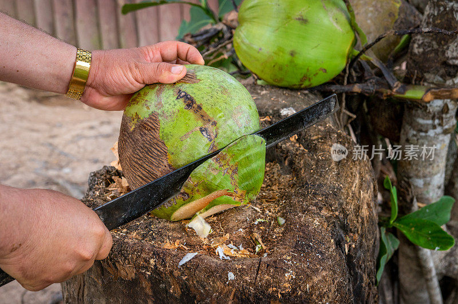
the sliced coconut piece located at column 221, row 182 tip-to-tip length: 16.0cm
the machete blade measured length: 34.2cm
